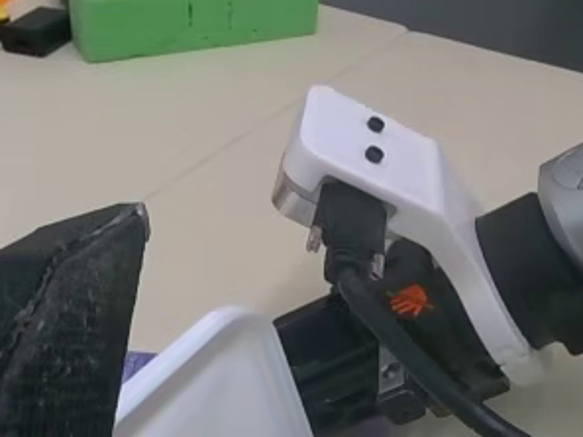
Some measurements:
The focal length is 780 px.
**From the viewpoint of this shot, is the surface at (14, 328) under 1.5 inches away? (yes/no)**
No.

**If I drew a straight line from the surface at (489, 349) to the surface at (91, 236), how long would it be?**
Estimated: 6.7 inches.

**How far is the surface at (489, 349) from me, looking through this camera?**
About 9.2 inches from the camera.

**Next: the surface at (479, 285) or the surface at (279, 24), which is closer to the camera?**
The closer one is the surface at (479, 285).

